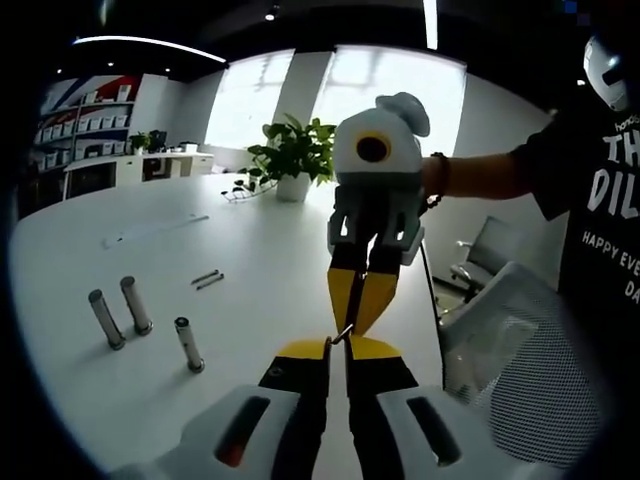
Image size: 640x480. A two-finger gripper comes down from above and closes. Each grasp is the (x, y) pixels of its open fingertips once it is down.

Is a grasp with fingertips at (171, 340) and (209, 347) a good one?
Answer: Yes

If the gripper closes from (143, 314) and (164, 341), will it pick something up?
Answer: No

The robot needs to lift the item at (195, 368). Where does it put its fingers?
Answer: [[171, 349], [206, 341]]

